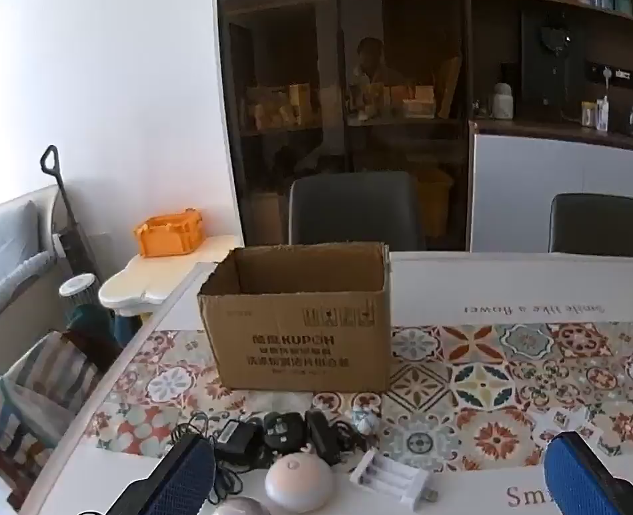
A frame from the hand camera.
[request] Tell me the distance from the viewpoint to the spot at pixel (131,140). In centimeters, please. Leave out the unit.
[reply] 187.7
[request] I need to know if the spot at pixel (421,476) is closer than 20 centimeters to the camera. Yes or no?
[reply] No
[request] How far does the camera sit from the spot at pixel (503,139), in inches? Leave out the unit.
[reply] 46.4
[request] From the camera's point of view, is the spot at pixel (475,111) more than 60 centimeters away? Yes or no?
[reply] Yes
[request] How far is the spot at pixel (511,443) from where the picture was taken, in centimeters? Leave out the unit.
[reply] 39.7
